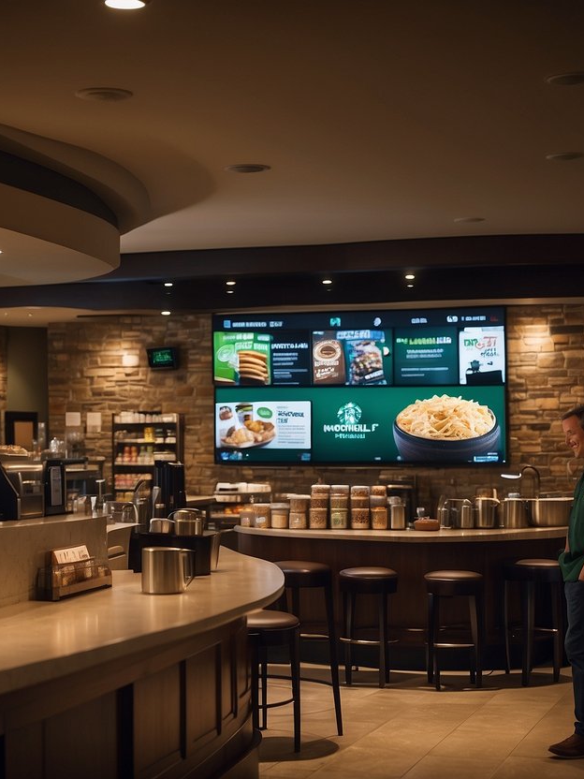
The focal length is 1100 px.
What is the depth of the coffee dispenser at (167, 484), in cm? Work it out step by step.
Edges: (166, 460), (167, 516)
Physical span ~ 35.0 cm
Apparent span = sqrt((167 - 166)**2 + (516 - 460)**2) = 56 px
Depth = focal length * physical span / apparent span = 1100 * 35.0 / 56 = 687.5 cm
